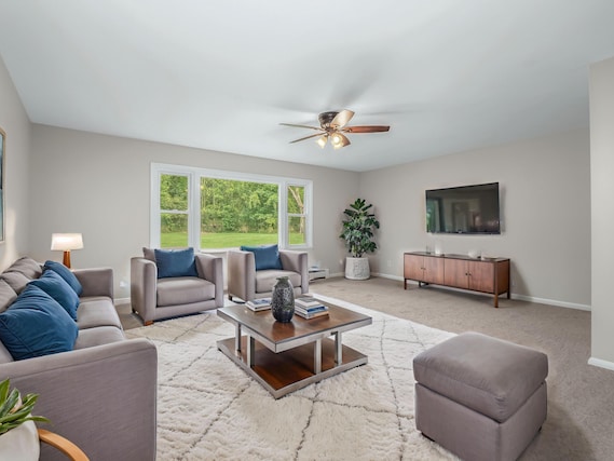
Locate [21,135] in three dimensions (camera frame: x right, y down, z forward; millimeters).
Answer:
(-3060, -1016, 3350)

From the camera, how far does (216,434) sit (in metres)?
1.73

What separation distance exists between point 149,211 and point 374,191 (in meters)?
4.51

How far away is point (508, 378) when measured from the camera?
1.44 metres

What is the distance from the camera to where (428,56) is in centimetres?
236

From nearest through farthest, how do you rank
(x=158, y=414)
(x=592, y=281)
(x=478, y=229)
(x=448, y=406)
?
(x=448, y=406), (x=158, y=414), (x=592, y=281), (x=478, y=229)

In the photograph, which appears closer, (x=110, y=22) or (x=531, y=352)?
(x=531, y=352)

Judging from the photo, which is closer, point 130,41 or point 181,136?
point 130,41

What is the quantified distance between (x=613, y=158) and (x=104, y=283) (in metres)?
4.78

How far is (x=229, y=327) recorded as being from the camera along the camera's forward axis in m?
3.46

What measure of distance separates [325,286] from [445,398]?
13.7ft

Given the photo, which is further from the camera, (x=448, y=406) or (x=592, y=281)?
(x=592, y=281)

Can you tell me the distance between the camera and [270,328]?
7.44 ft

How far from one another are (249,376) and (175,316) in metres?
1.84

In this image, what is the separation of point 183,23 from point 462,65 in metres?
2.10

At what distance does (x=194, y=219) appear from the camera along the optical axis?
510 cm

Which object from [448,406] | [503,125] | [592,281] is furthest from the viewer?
[503,125]

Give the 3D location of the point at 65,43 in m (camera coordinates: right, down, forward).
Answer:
(-1.74, -1.35, 2.26)

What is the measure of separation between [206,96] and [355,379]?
2.92 meters

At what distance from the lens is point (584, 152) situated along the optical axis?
408 centimetres

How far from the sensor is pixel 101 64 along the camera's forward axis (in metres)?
2.53

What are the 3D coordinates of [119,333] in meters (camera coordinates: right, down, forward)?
(-1.28, 0.70, 2.12)

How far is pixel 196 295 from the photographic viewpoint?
3829mm
